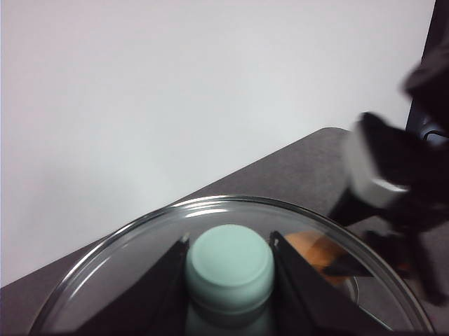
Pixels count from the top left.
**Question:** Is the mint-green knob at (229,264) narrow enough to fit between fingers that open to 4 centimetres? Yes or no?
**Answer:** Yes.

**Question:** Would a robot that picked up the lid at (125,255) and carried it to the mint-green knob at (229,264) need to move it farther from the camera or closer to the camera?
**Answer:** closer

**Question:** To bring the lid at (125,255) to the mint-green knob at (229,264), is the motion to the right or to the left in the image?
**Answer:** right

